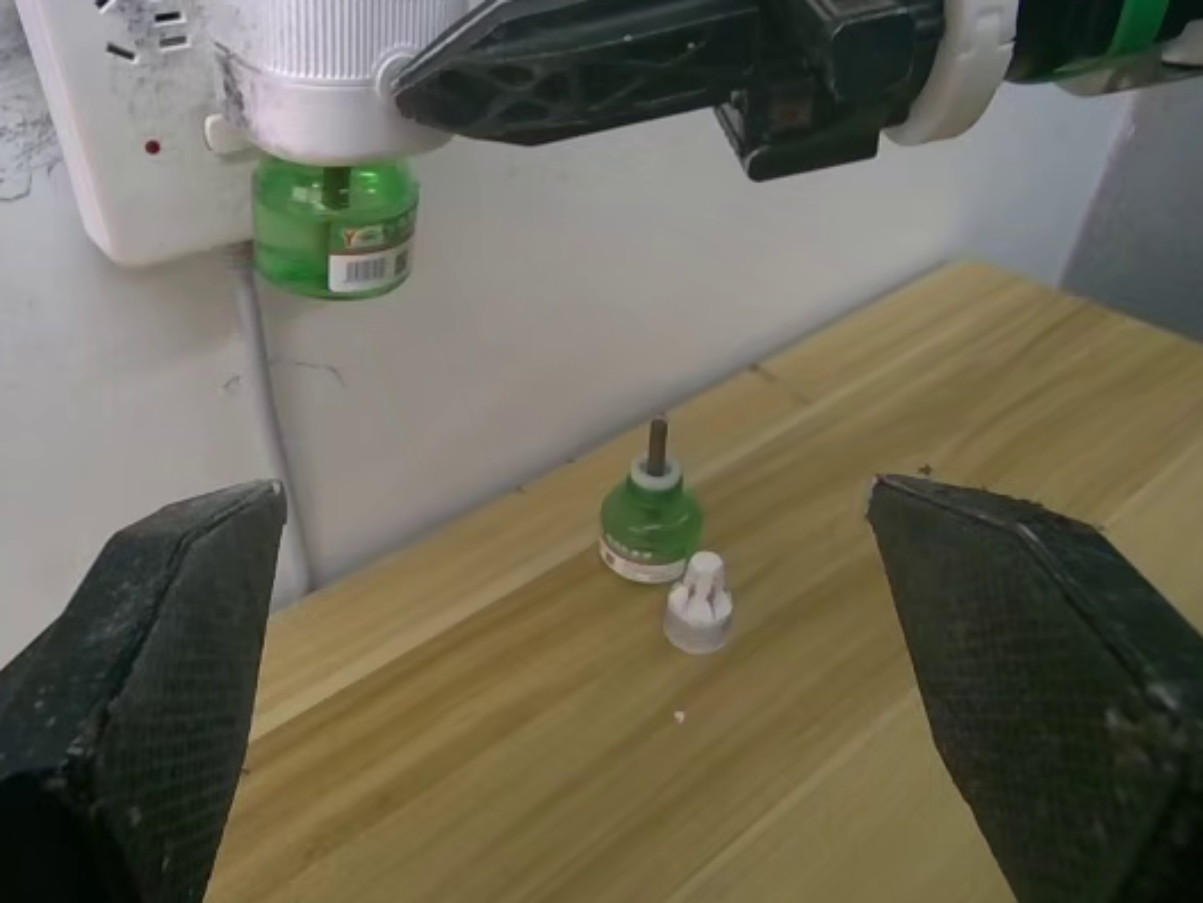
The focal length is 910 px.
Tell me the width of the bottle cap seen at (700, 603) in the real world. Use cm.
~2.6 centimeters.
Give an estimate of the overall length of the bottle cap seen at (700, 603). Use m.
~0.044 meters.
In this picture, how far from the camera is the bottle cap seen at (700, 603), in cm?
~36.9 centimeters.
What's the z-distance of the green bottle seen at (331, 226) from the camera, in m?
~0.237 meters.
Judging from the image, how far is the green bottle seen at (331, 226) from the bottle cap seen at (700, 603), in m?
~0.219 meters.
